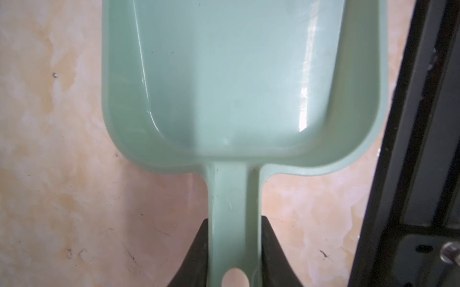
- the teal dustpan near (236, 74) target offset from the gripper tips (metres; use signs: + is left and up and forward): (-0.005, 0.075, 0.053)
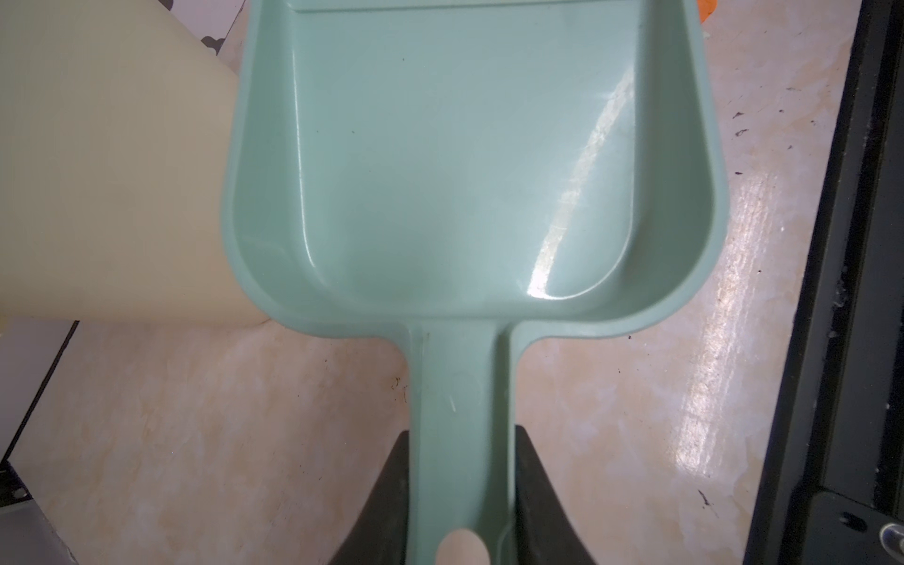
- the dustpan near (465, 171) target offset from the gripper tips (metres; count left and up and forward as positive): (-0.005, 0.066, 0.058)
